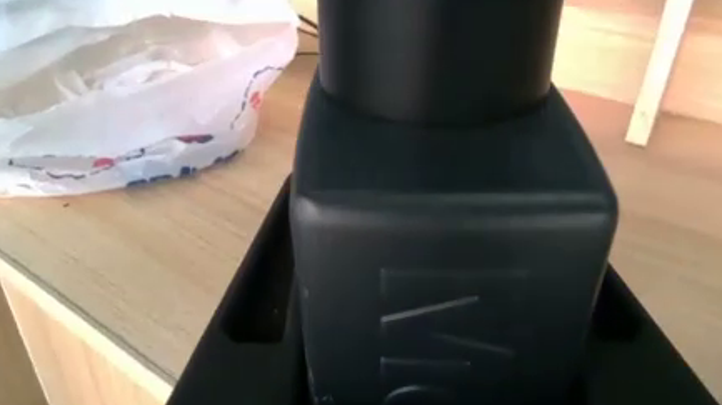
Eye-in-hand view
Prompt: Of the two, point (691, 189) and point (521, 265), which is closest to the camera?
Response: It's point (521, 265).

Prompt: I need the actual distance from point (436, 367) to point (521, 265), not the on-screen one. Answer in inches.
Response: Close to 0.7 inches.

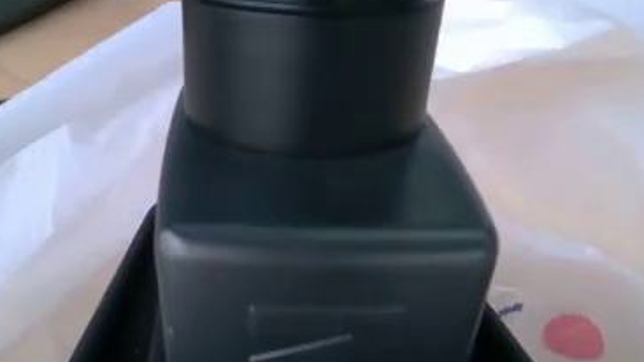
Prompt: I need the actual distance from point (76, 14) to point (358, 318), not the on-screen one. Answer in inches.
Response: Close to 17.9 inches.

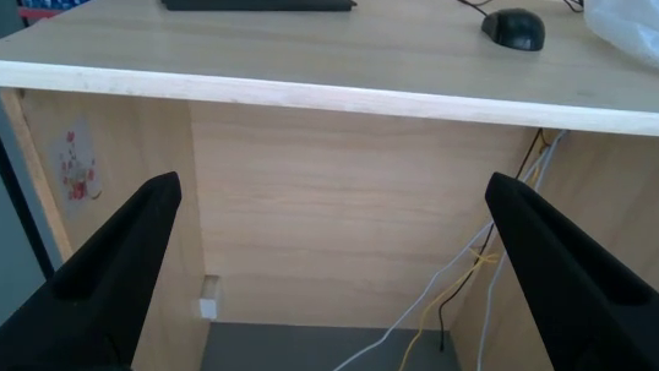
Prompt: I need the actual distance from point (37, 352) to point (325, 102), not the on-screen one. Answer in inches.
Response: Close to 8.9 inches.

